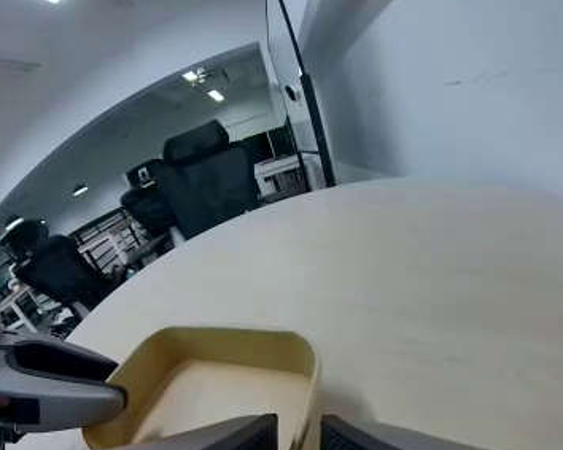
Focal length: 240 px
Prompt: For this image, determine the depth of the surface at column 387, row 174. Use a full sentence.
Response: The surface at column 387, row 174 has a depth from the camera of 1.174 m.

Prompt: What's the distance to the surface at column 454, row 275 from the camera position? Use a full sentence.
Response: As far as I can tell, the surface at column 454, row 275 is 0.211 m from the camera.

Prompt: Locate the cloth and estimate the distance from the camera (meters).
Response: The camera can't see the cloth from here.

Prompt: Could you work out the distance between the surface at column 366, row 321 and the container near column 210, row 387? Use a full sentence.
Response: As the crow flies, the surface at column 366, row 321 to the container near column 210, row 387 is 0.143 m.

